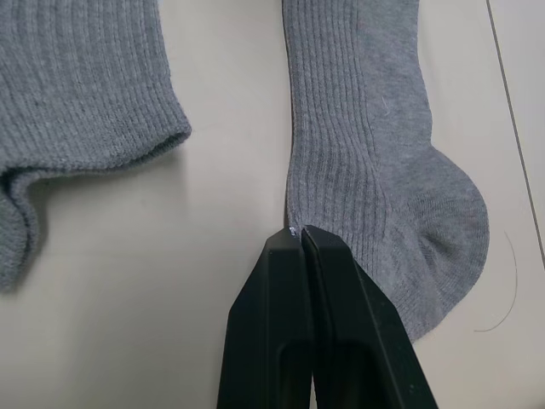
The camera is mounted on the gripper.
Can you tell how far the spot at (352, 302) is from the camera? Tell me briefly.
Answer: Roughly 6.4cm.
How far is the spot at (217, 130) located from the spot at (352, 302)? Tell me briefly.
Answer: Around 7.1cm.
i need the depth for the spot at (217, 130)
Tell me briefly.
Answer: Roughly 11.0cm.
